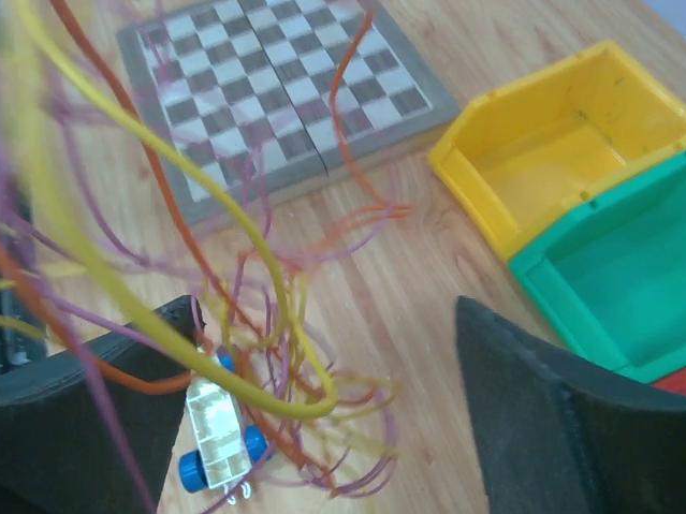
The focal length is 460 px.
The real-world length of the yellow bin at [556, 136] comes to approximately 18.4cm.
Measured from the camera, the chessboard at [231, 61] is 49.0cm away.
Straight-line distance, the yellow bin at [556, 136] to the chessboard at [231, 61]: 34.3cm.
